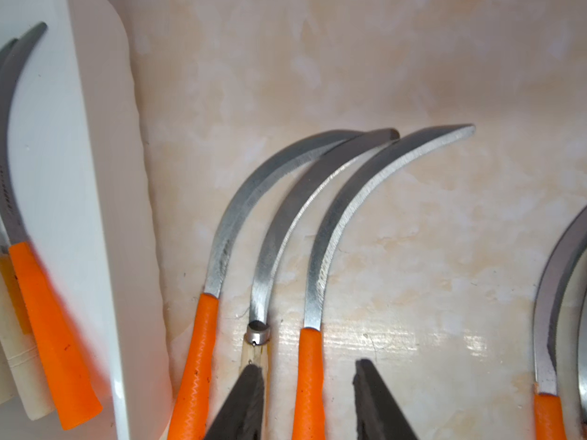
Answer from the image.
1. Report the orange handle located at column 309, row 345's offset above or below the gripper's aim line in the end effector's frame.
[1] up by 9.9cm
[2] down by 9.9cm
[2]
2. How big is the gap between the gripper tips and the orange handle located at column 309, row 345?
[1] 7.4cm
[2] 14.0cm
[2]
